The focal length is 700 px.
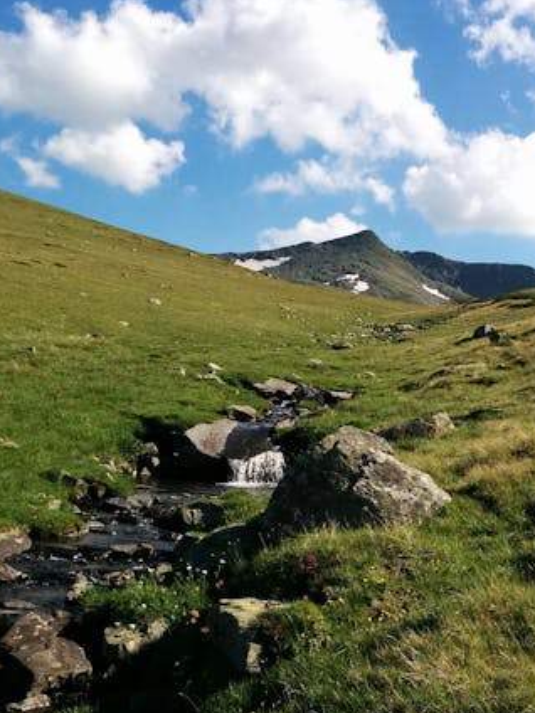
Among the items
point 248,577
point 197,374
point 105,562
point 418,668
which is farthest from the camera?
point 197,374

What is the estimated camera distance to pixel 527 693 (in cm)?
798

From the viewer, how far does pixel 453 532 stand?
14.5 metres

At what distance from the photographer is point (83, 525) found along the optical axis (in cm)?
2182

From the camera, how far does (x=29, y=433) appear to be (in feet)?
90.7

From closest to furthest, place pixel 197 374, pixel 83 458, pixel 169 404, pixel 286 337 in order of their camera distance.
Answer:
1. pixel 83 458
2. pixel 169 404
3. pixel 197 374
4. pixel 286 337

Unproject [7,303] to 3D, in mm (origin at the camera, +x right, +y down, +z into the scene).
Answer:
(-20819, -4142, 57193)

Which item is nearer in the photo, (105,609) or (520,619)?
(520,619)

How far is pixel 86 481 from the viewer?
81.9ft

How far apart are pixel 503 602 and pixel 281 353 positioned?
45.8 meters

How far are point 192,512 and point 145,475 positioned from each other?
225 inches

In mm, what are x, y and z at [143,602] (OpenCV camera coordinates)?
(-2651, 5281, 14678)

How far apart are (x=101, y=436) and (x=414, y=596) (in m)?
20.0

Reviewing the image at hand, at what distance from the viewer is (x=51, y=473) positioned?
24490 mm

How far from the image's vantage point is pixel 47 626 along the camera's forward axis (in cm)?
1429

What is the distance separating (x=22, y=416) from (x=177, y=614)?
1754cm

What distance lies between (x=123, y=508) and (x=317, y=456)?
32.5 ft

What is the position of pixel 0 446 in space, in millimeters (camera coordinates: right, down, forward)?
(-9699, 3297, 25474)

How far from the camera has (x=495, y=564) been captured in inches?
495

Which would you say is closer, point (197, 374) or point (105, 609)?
point (105, 609)

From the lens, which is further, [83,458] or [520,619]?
[83,458]

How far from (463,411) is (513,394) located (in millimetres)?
3125

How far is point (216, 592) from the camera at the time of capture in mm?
14577
